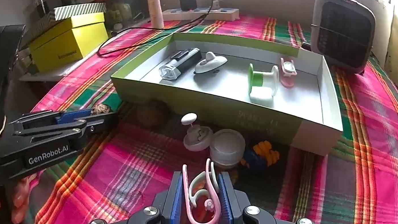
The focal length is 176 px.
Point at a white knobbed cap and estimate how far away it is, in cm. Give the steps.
Position in the image: (198, 136)
Opposite edges: (186, 132), (212, 130)
Apparent span = √((212 - 186)² + (132 - 130)²) = 26 px
Physical span ≈ 2.1 cm
Distance from the camera = focal length × physical span / apparent span = 176 × 2.1 / 26 = 14.2 cm
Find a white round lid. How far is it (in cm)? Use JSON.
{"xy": [227, 145], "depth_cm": 13.0}
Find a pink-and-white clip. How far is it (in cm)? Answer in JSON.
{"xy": [203, 199], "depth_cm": 11.7}
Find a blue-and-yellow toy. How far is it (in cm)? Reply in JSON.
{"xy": [260, 156], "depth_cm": 12.2}
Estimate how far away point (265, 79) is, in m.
0.17
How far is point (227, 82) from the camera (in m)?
0.20
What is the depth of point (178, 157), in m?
0.15
